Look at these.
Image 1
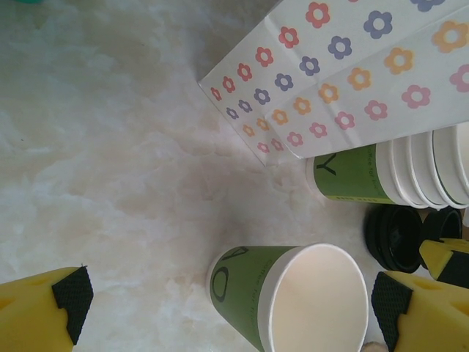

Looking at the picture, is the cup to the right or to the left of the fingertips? right
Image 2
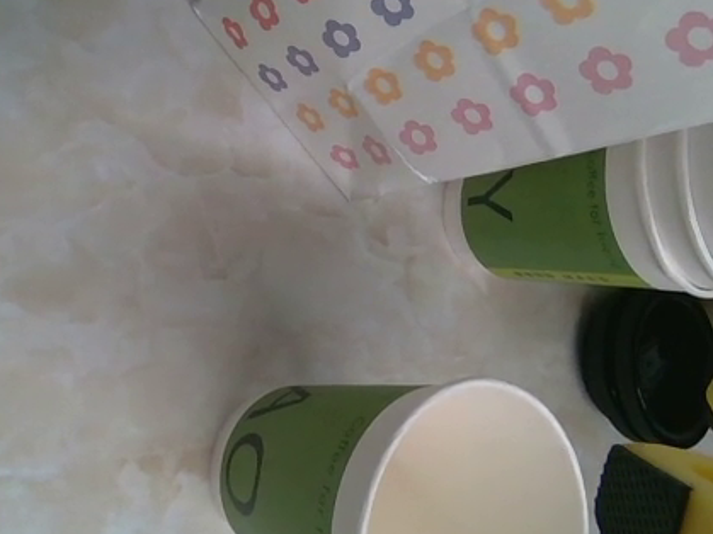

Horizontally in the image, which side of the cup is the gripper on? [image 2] left
